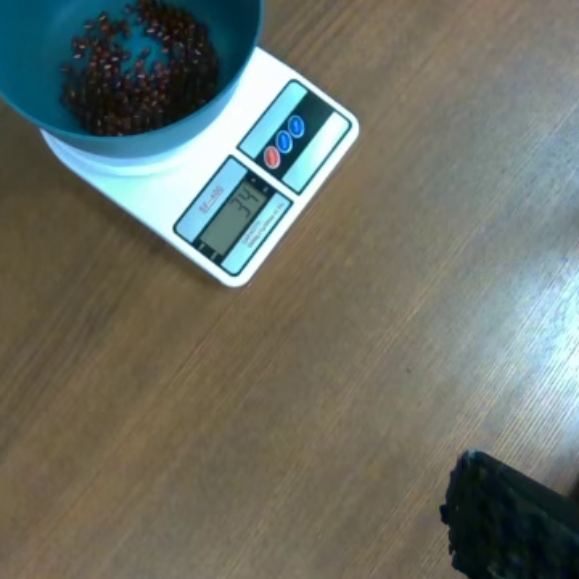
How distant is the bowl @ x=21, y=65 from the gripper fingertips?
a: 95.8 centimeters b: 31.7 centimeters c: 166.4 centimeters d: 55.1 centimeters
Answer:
b
